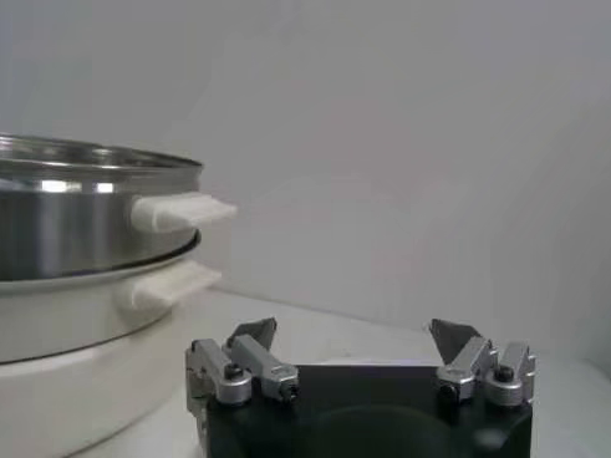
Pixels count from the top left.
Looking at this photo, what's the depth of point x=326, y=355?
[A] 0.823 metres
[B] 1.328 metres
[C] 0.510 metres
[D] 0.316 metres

C

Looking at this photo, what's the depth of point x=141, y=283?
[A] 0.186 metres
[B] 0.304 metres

B

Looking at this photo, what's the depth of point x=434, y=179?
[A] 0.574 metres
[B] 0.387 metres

A

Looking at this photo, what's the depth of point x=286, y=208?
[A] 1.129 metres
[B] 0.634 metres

B

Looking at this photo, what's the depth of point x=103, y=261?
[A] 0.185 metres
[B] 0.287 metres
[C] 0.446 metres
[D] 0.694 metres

B

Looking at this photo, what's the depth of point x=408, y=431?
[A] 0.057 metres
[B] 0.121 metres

B

